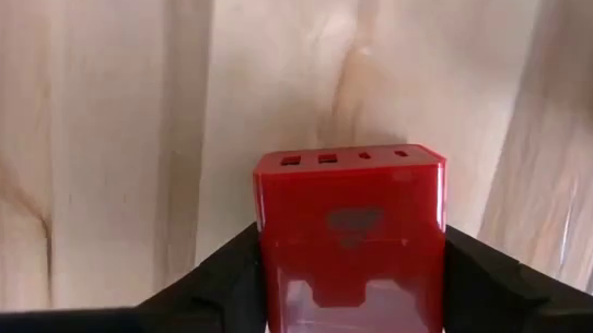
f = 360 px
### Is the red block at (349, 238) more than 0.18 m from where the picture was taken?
no

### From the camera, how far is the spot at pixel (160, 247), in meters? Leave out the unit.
0.104

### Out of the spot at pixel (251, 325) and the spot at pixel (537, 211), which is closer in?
spot at pixel (251, 325)

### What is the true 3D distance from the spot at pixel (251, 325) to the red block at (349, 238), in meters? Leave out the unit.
0.028

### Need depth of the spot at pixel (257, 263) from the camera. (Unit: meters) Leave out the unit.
0.080

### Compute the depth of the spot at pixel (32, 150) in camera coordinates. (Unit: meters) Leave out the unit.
0.098

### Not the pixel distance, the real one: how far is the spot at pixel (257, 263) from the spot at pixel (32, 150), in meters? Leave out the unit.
0.069

